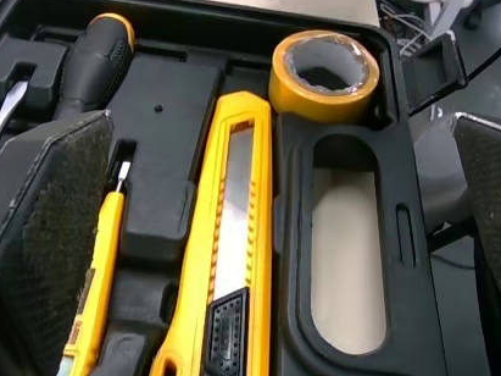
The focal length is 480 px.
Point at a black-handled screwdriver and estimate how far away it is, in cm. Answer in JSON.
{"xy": [95, 66], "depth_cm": 20.6}
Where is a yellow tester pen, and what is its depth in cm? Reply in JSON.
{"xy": [212, 361], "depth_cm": 14.4}
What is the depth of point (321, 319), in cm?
16.4
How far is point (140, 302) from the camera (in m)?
0.156
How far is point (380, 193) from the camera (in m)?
0.185
